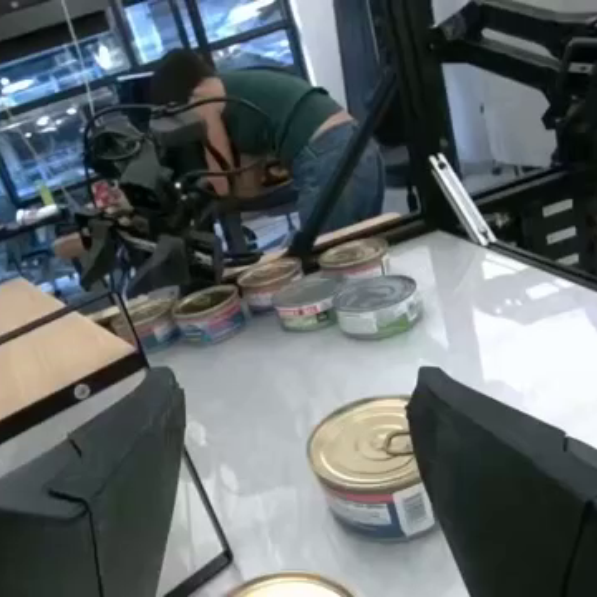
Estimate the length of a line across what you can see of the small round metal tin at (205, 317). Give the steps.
True size ~ 6.9 cm
Edge pixels: (180, 326), (243, 305)
Apparent size = sqrt((243 - 180)**2 + (326 - 305)**2) = 66 px
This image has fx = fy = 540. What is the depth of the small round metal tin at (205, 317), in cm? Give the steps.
Distance = focal length * true size / apparent size = 540 * 6.9 / 66 = 56.5 cm
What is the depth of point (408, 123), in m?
0.727
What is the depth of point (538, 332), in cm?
38.7
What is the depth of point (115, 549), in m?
0.067
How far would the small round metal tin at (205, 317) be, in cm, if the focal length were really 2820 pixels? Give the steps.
Distance = focal length * true size / apparent size = 2820 * 6.9 / 66 = 294.8 cm
